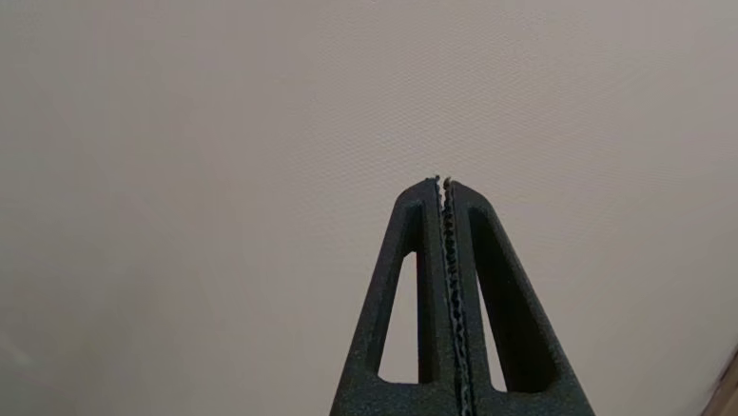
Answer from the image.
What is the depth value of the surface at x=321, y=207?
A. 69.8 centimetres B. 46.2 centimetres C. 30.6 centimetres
B.
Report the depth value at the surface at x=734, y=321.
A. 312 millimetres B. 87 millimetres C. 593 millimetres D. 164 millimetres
C.
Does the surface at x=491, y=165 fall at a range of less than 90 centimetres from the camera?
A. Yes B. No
A.
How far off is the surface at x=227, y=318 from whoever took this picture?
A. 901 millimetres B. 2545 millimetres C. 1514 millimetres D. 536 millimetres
D.
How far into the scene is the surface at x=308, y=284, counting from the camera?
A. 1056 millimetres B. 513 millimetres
B.
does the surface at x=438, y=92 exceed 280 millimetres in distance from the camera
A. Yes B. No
A.
